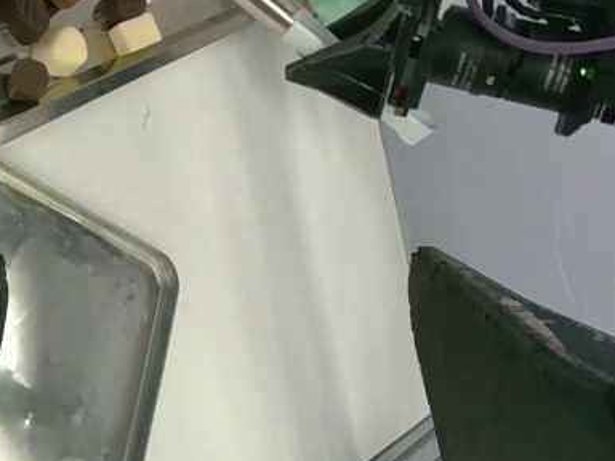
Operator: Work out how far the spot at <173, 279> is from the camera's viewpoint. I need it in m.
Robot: 0.453 m
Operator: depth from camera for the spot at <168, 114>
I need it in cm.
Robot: 49.0 cm
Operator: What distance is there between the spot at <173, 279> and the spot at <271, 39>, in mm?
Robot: 274 mm
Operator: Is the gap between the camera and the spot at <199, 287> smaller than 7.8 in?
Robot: no
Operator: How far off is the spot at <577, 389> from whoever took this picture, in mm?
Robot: 87 mm
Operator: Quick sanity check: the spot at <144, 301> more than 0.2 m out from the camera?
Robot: yes
